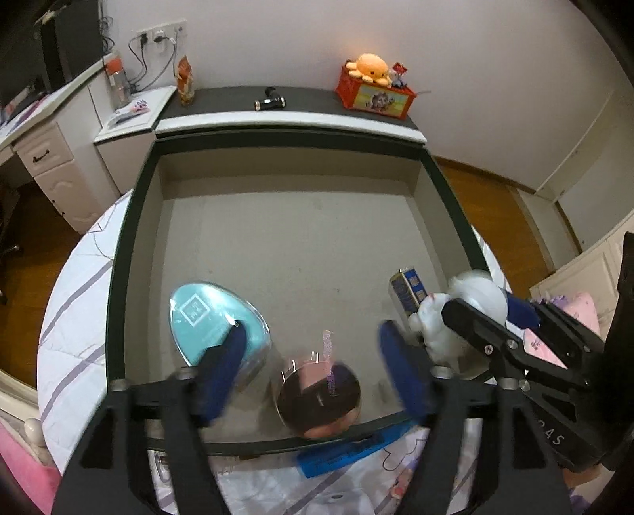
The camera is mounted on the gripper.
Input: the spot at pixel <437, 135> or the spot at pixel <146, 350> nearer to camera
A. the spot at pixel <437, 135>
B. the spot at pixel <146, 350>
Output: B. the spot at pixel <146, 350>
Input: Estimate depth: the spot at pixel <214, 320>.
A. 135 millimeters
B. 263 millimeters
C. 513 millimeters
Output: A. 135 millimeters
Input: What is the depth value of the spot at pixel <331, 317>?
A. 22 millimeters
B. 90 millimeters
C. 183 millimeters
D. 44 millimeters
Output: C. 183 millimeters
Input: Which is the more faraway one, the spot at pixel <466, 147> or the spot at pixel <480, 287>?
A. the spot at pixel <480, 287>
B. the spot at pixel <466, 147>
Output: B. the spot at pixel <466, 147>
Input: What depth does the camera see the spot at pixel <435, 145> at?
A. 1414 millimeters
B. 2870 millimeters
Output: A. 1414 millimeters
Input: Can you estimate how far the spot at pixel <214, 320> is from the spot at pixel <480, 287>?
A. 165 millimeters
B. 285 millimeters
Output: A. 165 millimeters
